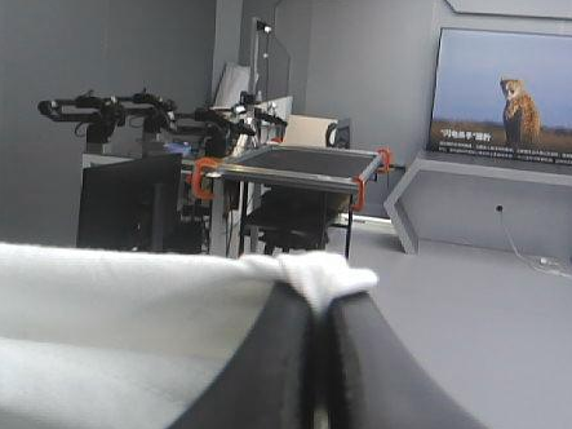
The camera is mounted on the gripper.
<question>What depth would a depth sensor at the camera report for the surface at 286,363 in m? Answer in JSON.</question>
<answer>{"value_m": 0.089}</answer>
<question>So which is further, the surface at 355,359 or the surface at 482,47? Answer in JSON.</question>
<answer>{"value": "surface at 482,47"}</answer>
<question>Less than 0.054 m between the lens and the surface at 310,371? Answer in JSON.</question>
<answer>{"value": false}</answer>
